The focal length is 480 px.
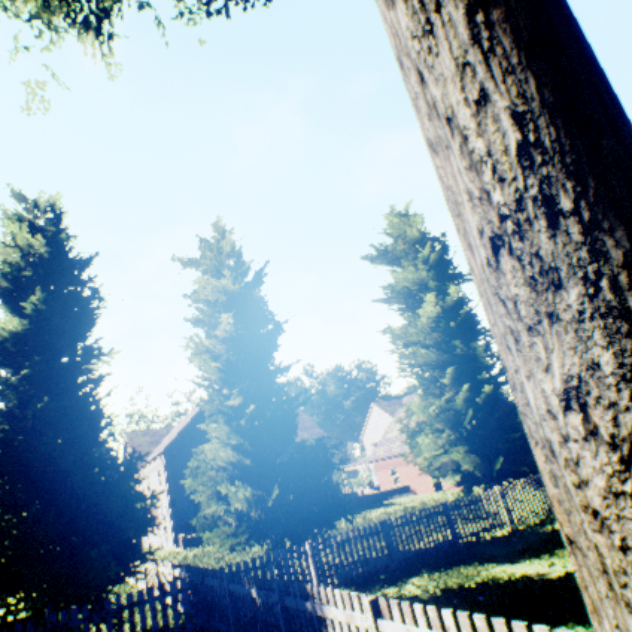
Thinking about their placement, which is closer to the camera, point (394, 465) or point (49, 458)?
point (49, 458)

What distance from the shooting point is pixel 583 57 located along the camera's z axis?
5.19 ft

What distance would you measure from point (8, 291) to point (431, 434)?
17.4 meters

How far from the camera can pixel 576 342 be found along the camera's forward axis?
133cm

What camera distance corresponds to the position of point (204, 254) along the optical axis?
17.1m

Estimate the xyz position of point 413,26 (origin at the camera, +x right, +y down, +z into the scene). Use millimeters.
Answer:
(325, -1001, 1698)

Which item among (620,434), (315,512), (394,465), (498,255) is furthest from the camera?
(394,465)

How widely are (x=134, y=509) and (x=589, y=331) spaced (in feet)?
41.9

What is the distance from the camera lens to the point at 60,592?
30.9ft

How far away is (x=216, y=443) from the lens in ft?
49.5

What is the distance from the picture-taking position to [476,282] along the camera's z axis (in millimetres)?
1658

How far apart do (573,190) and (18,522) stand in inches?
458

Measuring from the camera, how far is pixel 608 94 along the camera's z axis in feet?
5.17

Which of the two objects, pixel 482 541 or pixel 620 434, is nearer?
pixel 620 434

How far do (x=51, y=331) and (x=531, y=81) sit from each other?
41.1 ft

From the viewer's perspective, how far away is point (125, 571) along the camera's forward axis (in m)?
10.7

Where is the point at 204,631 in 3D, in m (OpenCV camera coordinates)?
(-2.56, 7.13, 10.57)

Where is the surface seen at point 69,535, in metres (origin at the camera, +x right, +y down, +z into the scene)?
(-6.04, 5.37, 10.99)

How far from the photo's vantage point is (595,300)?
130 centimetres

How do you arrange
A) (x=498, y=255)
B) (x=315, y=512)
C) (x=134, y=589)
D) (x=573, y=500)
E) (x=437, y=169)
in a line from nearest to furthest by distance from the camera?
1. (x=573, y=500)
2. (x=498, y=255)
3. (x=437, y=169)
4. (x=315, y=512)
5. (x=134, y=589)

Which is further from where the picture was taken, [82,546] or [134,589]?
[134,589]

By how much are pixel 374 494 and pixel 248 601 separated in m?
34.1

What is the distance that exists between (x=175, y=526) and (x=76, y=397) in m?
26.9
